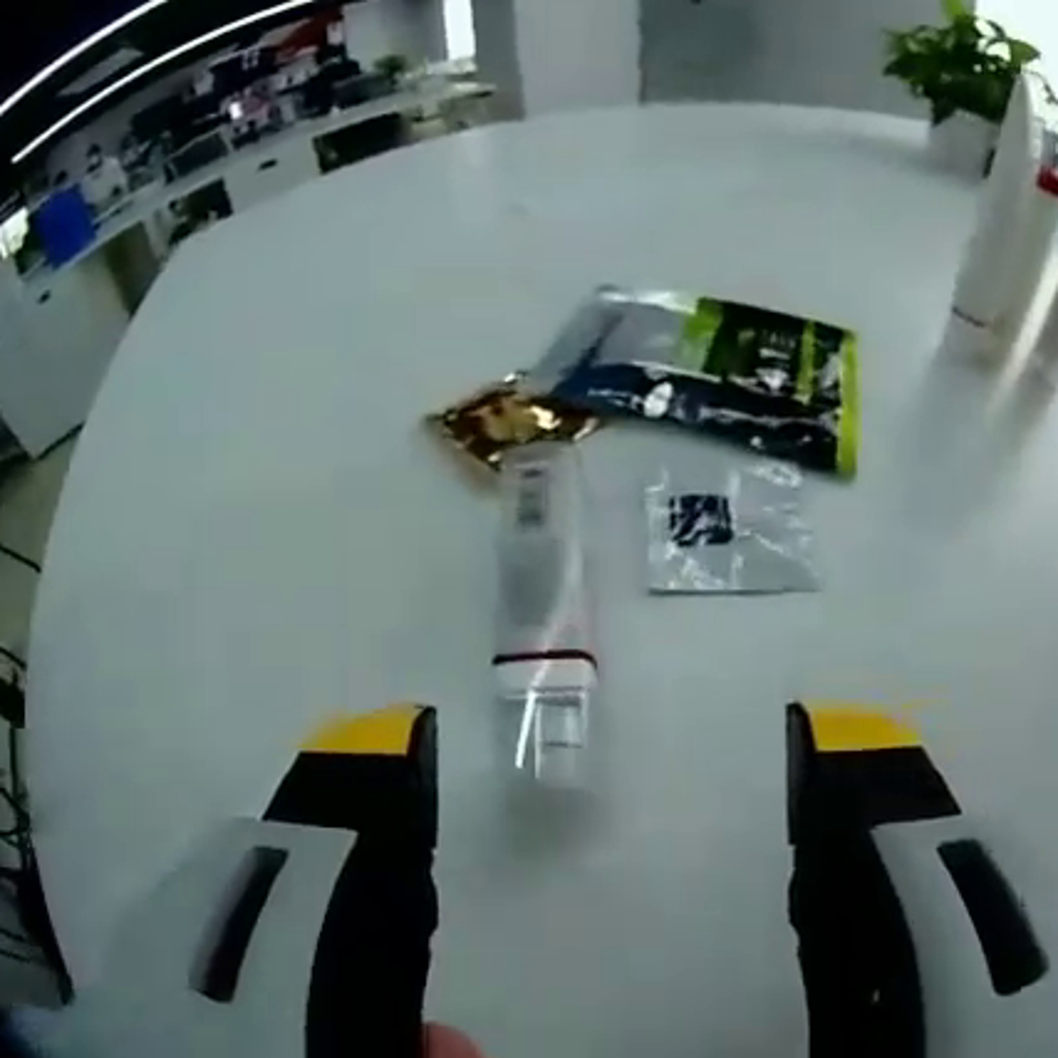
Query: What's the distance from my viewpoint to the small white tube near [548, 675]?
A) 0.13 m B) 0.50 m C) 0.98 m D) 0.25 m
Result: A
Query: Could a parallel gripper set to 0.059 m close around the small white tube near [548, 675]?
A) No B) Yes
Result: B
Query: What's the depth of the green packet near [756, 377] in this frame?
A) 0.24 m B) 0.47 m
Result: A
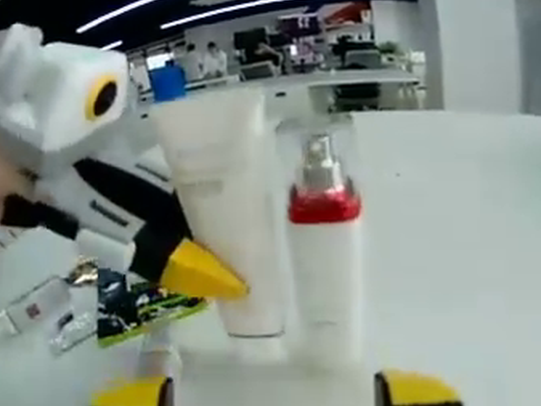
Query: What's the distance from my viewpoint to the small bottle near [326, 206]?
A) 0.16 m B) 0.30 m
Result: A
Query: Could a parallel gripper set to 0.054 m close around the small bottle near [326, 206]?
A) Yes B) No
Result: A
